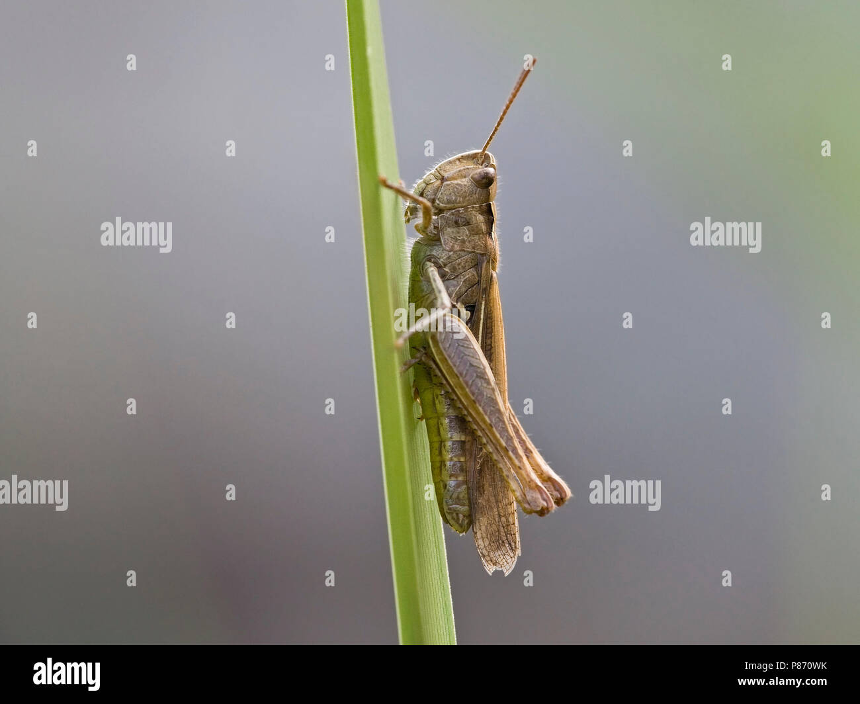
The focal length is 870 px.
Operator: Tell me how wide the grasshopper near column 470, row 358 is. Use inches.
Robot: approximately 0.2 in
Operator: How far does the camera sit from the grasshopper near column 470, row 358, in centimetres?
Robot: approximately 4.0 cm
